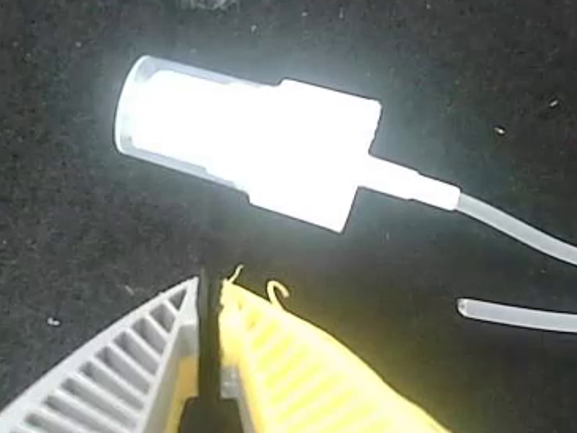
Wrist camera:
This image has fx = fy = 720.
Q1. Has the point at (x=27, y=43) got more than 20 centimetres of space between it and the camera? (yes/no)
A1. no

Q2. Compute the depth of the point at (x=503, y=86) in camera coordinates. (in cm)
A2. 15.2 centimetres, roughly.

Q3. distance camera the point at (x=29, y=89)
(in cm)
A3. That's 15.3 centimetres.

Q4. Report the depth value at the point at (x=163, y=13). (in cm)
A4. Estimated at 15.3 centimetres.

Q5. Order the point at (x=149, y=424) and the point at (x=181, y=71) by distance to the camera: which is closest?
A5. That would be the point at (x=149, y=424).

